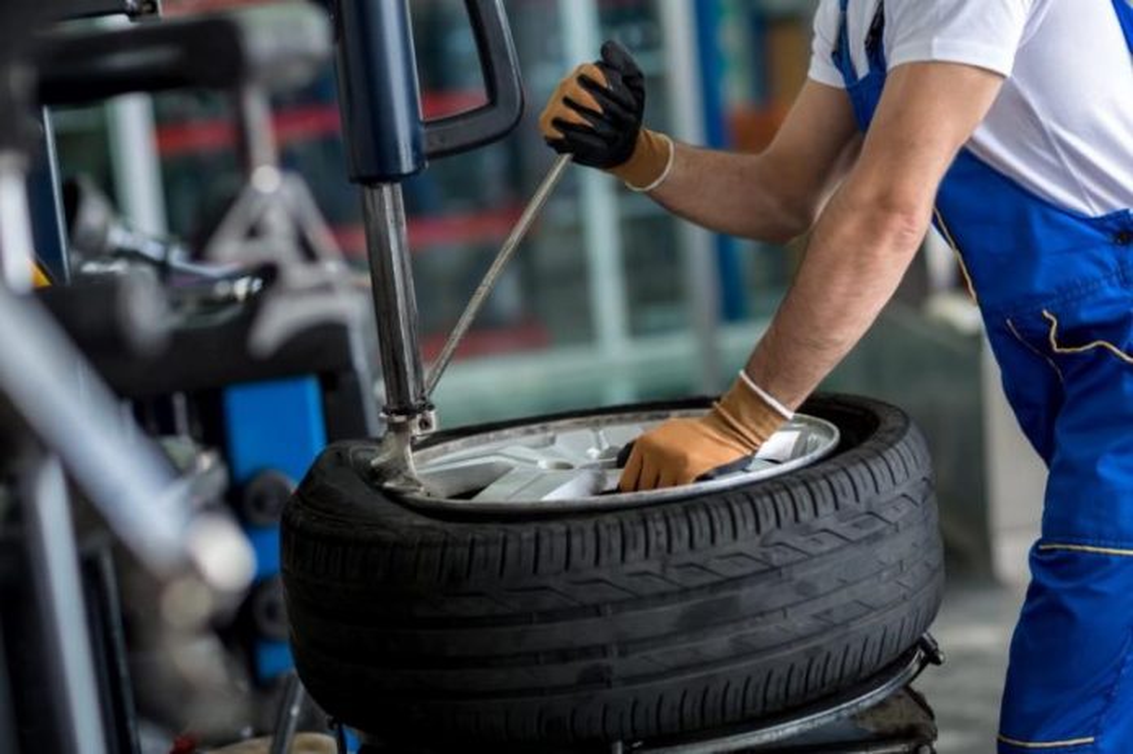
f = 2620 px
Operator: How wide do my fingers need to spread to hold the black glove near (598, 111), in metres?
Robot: about 0.103 metres
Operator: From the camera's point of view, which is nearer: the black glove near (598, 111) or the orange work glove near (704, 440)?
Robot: the orange work glove
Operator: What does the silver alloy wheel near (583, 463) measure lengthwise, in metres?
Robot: about 0.417 metres
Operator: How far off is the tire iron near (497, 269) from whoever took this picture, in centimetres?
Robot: about 262.7 centimetres
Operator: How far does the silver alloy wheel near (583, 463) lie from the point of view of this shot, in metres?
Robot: about 2.620 metres
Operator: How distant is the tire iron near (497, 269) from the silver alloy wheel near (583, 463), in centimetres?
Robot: about 21.2 centimetres
